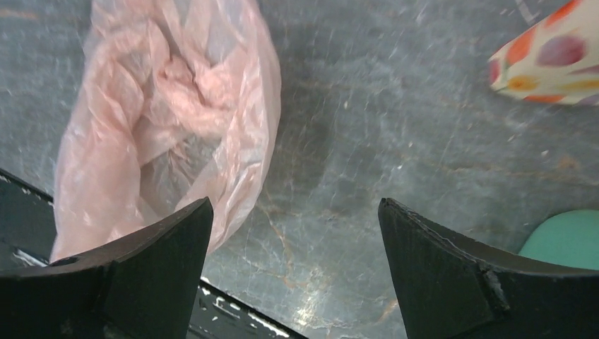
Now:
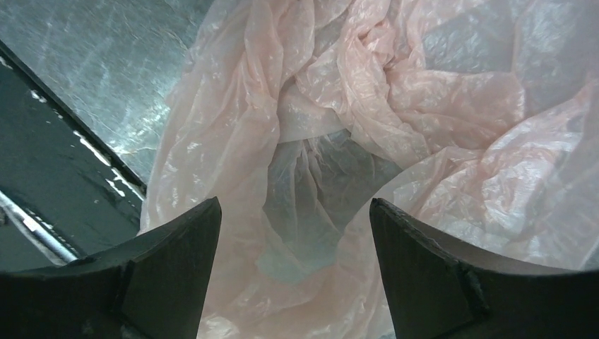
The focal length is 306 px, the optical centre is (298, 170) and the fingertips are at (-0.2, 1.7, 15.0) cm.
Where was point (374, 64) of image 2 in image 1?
[178, 85]
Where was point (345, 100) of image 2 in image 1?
[175, 115]
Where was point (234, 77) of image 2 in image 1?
[91, 129]
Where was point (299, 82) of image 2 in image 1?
[150, 118]
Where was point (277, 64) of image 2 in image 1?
[118, 113]
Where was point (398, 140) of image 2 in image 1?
[213, 121]
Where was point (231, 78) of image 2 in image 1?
[90, 131]
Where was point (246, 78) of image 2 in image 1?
[97, 127]
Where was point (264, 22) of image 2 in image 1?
[97, 93]
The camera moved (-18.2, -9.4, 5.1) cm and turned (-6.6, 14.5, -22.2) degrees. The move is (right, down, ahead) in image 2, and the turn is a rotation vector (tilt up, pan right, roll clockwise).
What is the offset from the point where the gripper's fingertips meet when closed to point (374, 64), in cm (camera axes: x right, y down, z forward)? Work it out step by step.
Same point in image 1: (178, 85)
Lens distortion: small
Corrected for the turn = (178, 85) rotated by (6.6, -14.5, 22.2) degrees = (129, -32)
Parallax in x = 129 − 374 = -245 px
Pixels from centre = 129 − 298 = -169 px
Depth = (focal length × move right − pixels from centre × move ahead) ÷ parallax = (306 × (-18.2) − (-169) × 5.1) ÷ (-245) = (-5569.2 − (-861.9)) ÷ (-245) = -4707.3 ÷ (-245) = 19.2 cm
Right of the camera = (x − centre x) × depth ÷ focal length = (374 − 298) × 19.2 ÷ 306 = 4.8 cm
Down from the camera = (y − centre y) × depth ÷ focal length = (64 − 170) × 19.2 ÷ 306 = -6.7 cm
From the fingertips = (right, down, depth) − fingertips = (4.8, -6.7, 19.2) − (-0.2, 1.7, 15.0) = (5.0, -8.4, 4.2) cm
Would closing now pinch that exact spot? no
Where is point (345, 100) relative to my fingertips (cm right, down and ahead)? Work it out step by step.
Same point in image 1: (175, 115)
Lens distortion: small
Corrected for the turn = (175, 115) rotated by (6.6, -14.5, 22.2) degrees = (112, 0)
Parallax in x = 112 − 345 = -233 px
Pixels from centre = 112 − 298 = -186 px
Depth = (focal length × move right − pixels from centre × move ahead) ÷ parallax = (306 × (-18.2) − (-186) × 5.1) ÷ (-233) = (-5569.2 − (-948.6)) ÷ (-233) = -4620.6 ÷ (-233) = 19.8 cm
Right of the camera = (x − centre x) × depth ÷ focal length = (345 − 298) × 19.8 ÷ 306 = 3.0 cm
Down from the camera = (y − centre y) × depth ÷ focal length = (100 − 170) × 19.8 ÷ 306 = -4.5 cm
From the fingertips = (right, down, depth) − fingertips = (3.0, -4.5, 19.8) − (-0.2, 1.7, 15.0) = (3.2, -6.2, 4.8) cm
Would closing now pinch that exact spot? no
